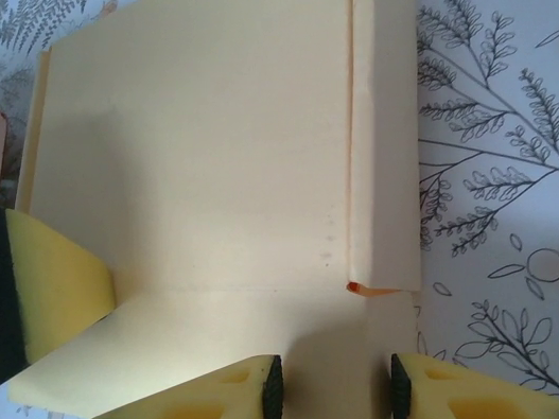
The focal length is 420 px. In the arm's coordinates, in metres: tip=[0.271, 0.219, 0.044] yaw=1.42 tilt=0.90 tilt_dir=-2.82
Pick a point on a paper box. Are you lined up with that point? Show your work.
Paper box: at (202, 153)
Where the gripper would land, going straight down: (337, 373)
Offset right in the picture: about -0.036 m
Offset up in the picture: about 0.060 m
Picture right, in the arm's axes = (cos(yaw), sin(yaw)) = (cos(1.42), sin(1.42)) = (0.150, 0.989)
Picture up, in the arm's axes = (-sin(yaw), cos(yaw)) = (-0.989, 0.150)
Move = offset right * picture right + offset up * picture up = -0.036 * (0.150, 0.989) + 0.060 * (-0.989, 0.150) = (-0.065, -0.027) m
Target = tip + move = (0.271, 0.219) + (-0.065, -0.027) = (0.206, 0.192) m
Distance to move = sqrt((-0.065)^2 + (-0.027)^2) = 0.070 m
Lined up (within 0.02 m)? 0.070 >= 0.02, so no
